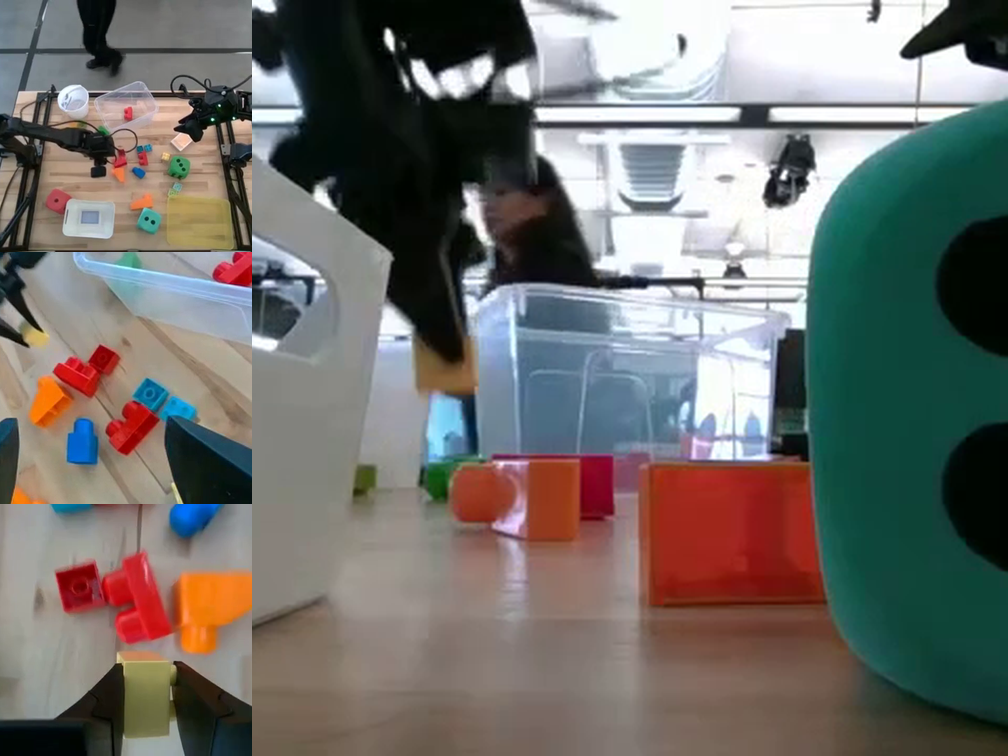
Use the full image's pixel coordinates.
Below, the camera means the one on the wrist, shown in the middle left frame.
As the crow flies, the block @ 33,335 to the surface at 243,274 is 27.6 centimetres.
The block @ 33,335 sits 42.5 centimetres from the camera.
The Euclidean distance from the surface at 3,373 to the surface at 168,343 measures 28.5 centimetres.
